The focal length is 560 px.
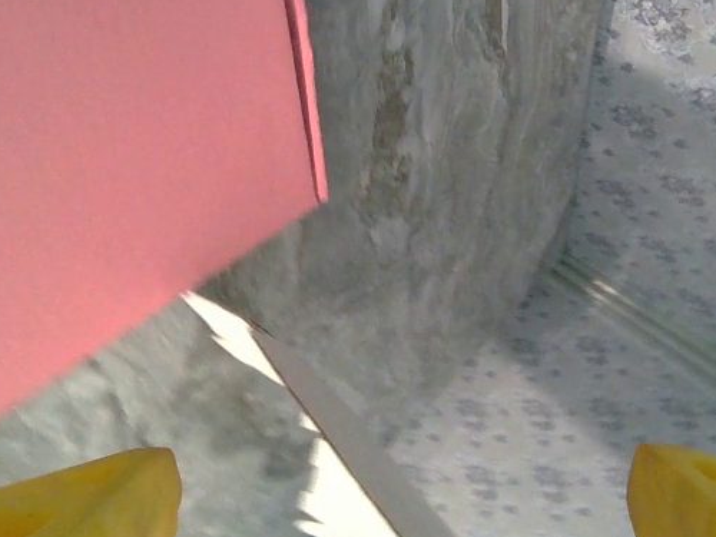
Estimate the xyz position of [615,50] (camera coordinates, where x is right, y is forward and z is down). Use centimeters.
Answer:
(22.2, 46.9, -18.8)

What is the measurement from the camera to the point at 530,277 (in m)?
0.68

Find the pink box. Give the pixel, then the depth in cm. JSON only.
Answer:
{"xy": [96, 161], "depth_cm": 17.1}

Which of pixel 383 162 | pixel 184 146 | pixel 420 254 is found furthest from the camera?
pixel 420 254

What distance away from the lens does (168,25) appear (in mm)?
162

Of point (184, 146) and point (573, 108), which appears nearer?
point (184, 146)

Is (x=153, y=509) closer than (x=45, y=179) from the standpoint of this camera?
Yes

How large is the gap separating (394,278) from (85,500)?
362 millimetres

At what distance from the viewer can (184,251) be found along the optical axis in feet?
0.71

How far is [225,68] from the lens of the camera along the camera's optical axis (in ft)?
0.60

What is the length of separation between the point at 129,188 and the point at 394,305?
0.30 m

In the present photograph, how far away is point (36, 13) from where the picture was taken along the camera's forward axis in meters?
0.14

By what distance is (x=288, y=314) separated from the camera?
35.6 centimetres

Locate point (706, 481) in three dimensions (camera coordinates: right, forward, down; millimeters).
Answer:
(46, 71, 28)

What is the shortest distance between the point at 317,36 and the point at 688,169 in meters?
0.42

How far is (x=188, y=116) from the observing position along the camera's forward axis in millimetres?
184

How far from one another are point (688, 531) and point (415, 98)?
27.8 cm

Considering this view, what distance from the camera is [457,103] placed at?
35.0cm
